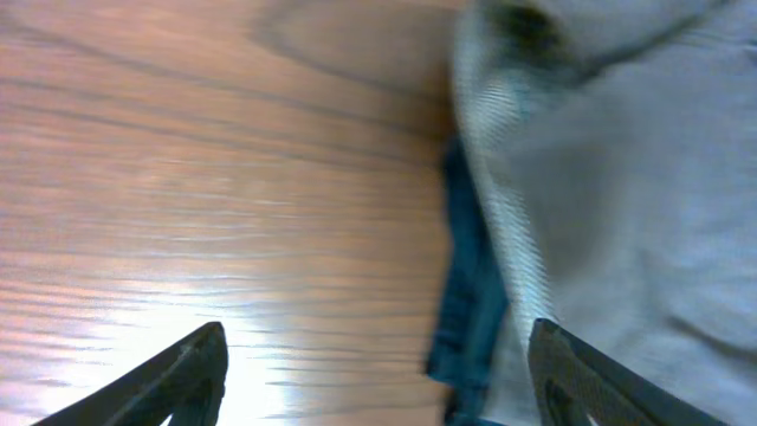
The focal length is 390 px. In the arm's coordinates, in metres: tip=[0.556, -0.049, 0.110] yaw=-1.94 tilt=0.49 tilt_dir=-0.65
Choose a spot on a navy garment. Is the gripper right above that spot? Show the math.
Navy garment: pixel (474, 299)
Where the gripper would land: (343, 284)
Offset right in the picture ≈ 0.068 m
Offset up in the picture ≈ -0.008 m
Picture right, in the arm's axes = (cos(yaw), sin(yaw)) = (cos(-1.94), sin(-1.94)) = (-0.361, -0.933)
Picture up, in the arm's axes = (-sin(yaw), cos(yaw)) = (0.933, -0.361)
Move = offset right · picture right + offset up · picture up = 0.068 · (-0.361, -0.933) + (-0.008) · (0.933, -0.361) = (-0.032, -0.061) m
New position = tip + move = (0.556, -0.049) + (-0.032, -0.061) = (0.524, -0.110) m
Length of the move = √((-0.032)² + (-0.061)²) = 0.069 m
Lined up (within 0.02 m)? 0.069 ≥ 0.02, so no
